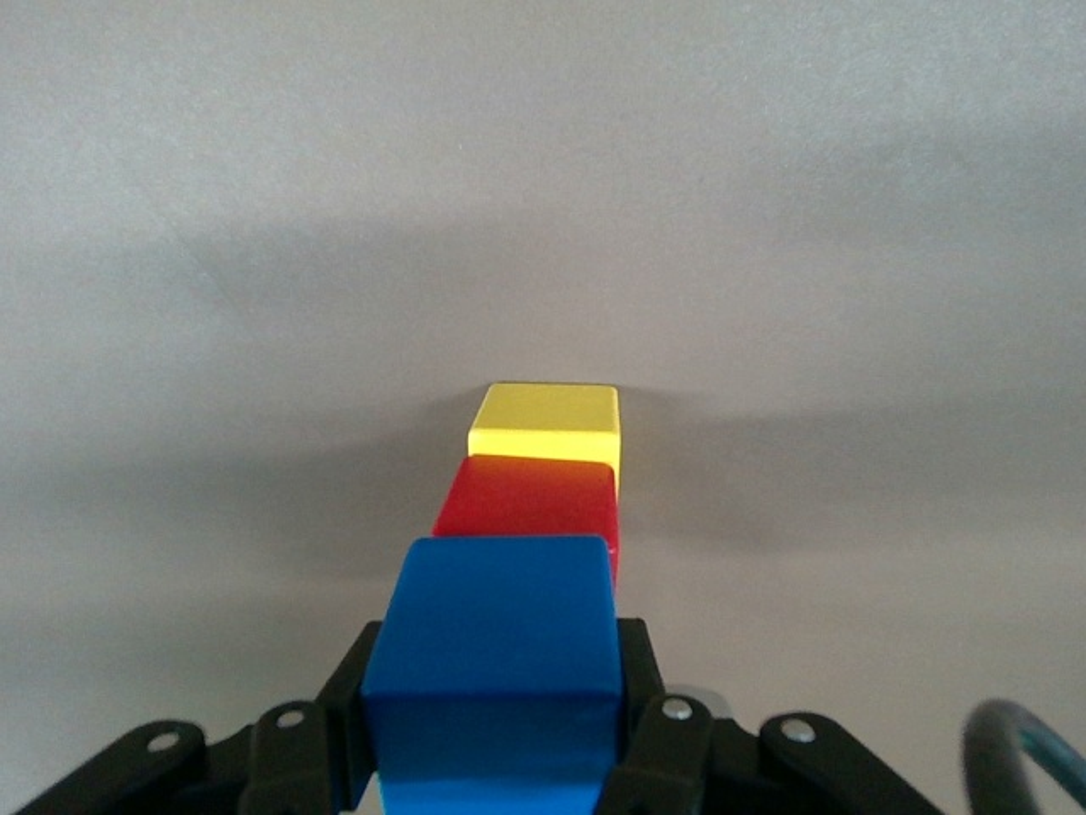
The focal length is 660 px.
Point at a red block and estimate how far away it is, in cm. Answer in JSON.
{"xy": [499, 496], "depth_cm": 18.8}
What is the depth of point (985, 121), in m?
0.210
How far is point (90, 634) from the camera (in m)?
0.315
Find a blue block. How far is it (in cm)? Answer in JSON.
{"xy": [492, 688], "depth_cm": 12.1}
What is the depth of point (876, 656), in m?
0.287
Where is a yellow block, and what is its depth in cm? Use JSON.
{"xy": [530, 420], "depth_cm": 22.1}
